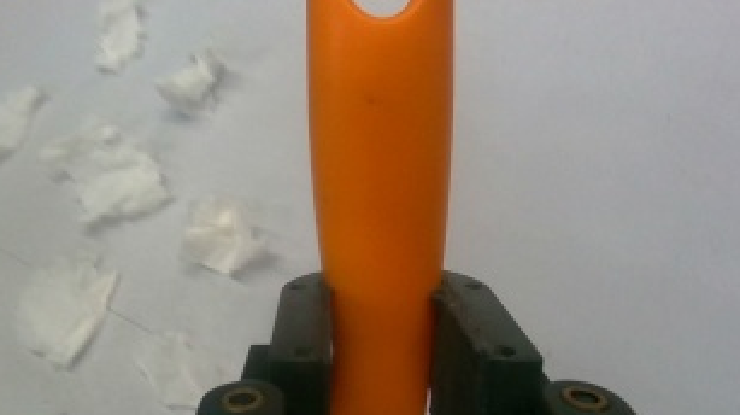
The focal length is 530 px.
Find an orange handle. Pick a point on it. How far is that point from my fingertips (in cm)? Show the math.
Where the fingertips would meet: at (375, 317), depth ≈ 11.2 cm
Orange handle: at (379, 56), depth ≈ 8.0 cm
Ahead = object depth - fingertip depth = 8.0 - 11.2 = -3.2 cm
Right of the fingertips ≈ -0.2 cm
Down from the fingertips ≈ -4.2 cm
Distance = sqrt(ahead^2 + right^2 + down^2) = sqrt((-3.2)^2 + (-0.2)^2 + (-4.2)^2) = 5.3 cm
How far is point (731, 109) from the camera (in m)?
0.191
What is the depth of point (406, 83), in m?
0.081
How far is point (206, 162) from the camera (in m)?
0.253
